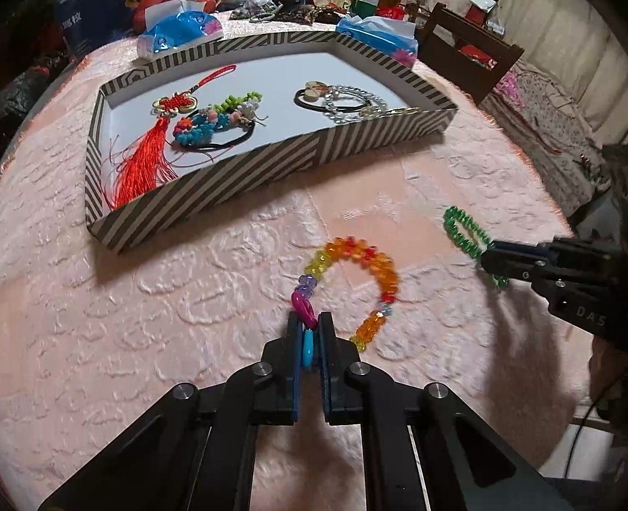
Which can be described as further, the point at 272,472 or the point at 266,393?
the point at 272,472

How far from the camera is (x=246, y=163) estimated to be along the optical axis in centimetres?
13.3

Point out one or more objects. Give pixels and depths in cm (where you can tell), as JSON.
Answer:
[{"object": "striped tray", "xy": [269, 164], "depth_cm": 14.4}, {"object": "red tassel knot", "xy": [145, 159], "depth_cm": 15.0}, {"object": "colourful bead band", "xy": [212, 122]}, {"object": "rainbow bead bracelet", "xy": [353, 255]}]

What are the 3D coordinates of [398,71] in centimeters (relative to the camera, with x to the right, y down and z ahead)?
(10.5, -22.6, 24.0)

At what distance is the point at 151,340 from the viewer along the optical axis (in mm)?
111

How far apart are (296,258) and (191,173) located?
7.5cm

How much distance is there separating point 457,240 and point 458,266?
0.02 metres

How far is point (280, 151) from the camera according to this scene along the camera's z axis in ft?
0.46

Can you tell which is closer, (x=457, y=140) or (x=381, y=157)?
(x=381, y=157)

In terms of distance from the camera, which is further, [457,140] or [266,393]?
[457,140]

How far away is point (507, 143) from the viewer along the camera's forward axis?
275 mm

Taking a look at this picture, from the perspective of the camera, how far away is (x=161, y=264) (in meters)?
0.13

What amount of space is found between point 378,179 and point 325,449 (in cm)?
18.0

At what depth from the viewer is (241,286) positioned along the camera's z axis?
0.13 meters

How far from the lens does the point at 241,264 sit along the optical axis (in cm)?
13.8

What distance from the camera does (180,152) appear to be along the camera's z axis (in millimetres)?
166

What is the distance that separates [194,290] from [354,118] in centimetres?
20.0

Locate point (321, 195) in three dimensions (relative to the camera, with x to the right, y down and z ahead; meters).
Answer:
(0.005, -0.040, 0.167)
